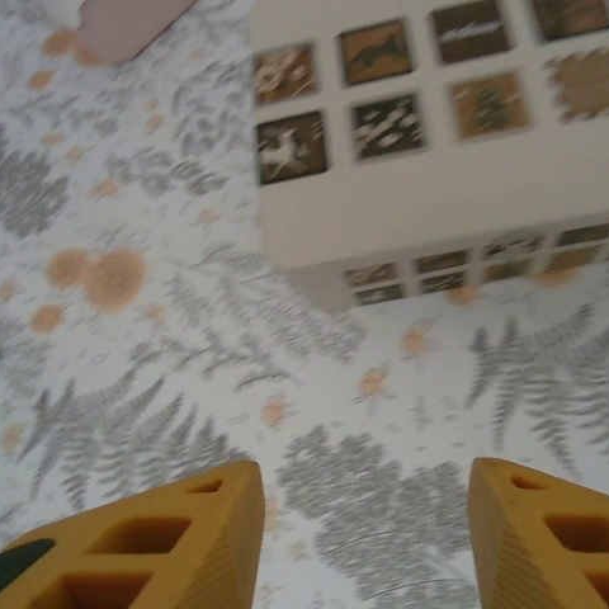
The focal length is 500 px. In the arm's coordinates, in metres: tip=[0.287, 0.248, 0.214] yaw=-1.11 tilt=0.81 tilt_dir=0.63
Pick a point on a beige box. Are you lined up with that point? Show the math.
Beige box: pixel (487, 154)
Going straight down, the gripper lands at: (426, 481)
Offset right in the image ≈ 0.040 m
Offset up in the image ≈ 0.148 m
Image right, in the arm's axes = (cos(yaw), sin(yaw)) = (cos(-1.11), sin(-1.11)) = (0.445, -0.896)
Image up, in the arm's axes = (-sin(yaw), cos(yaw)) = (0.896, 0.445)
Move = offset right × image right + offset up × image up = 0.040 × (0.445, -0.896) + 0.148 × (0.896, 0.445) = (0.150, 0.030) m
Goal = tip + move = (0.287, 0.248) + (0.150, 0.030) = (0.437, 0.278) m
Distance to move = √(0.150² + 0.030²) = 0.153 m
Lined up (within 0.02 m)? 0.153 ≥ 0.02, so no
